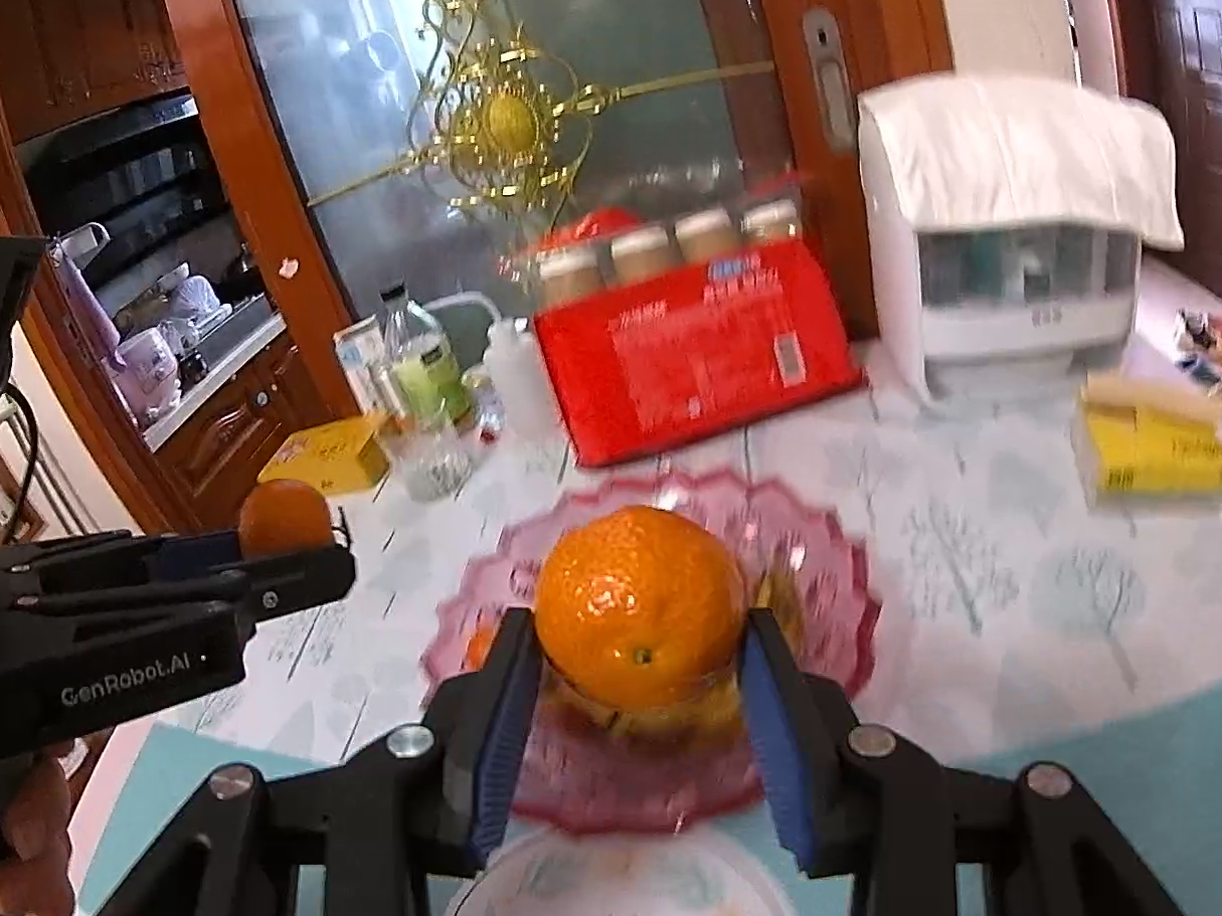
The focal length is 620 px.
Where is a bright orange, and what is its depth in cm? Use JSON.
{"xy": [638, 594], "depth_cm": 10.5}
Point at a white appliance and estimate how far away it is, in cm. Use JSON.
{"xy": [1013, 195], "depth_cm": 36.8}
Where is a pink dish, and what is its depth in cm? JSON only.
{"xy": [582, 780], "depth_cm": 30.6}
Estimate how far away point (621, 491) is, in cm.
45.6
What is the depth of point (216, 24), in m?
0.497
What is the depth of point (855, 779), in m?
0.073
